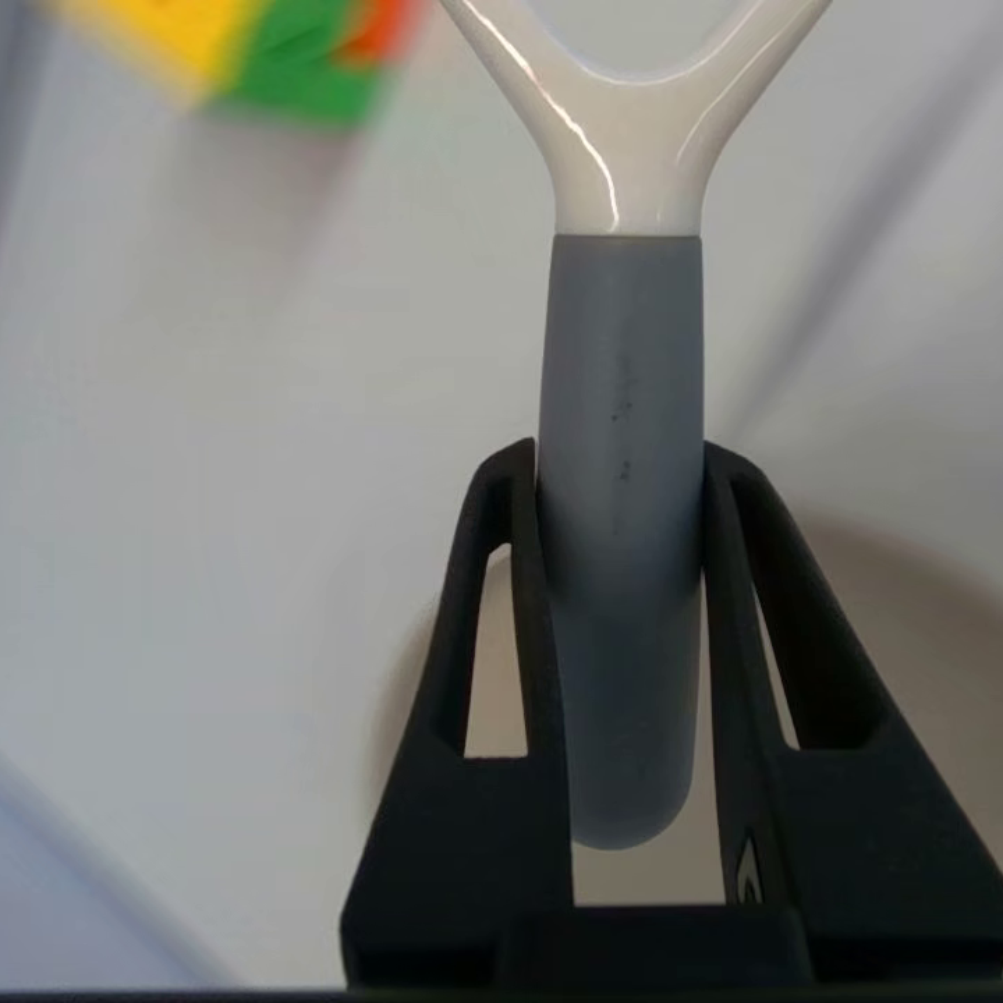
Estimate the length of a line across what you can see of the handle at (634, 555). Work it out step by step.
Physical span: about 9.6 cm
Opposite edges: (634, 75), (634, 844)
Span in pixels = 844 - 75 = 769 px
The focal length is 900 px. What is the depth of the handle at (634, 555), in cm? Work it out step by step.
Distance from the camera = focal length * physical span / span in pixels = 900 * 9.6 / 769 = 11.2 cm
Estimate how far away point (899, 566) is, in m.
0.216
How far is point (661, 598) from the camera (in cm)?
11.1
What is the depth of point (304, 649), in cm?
30.5
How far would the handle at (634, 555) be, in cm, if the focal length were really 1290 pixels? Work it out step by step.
Distance from the camera = focal length * physical span / span in pixels = 1290 * 9.6 / 769 = 16.1 cm
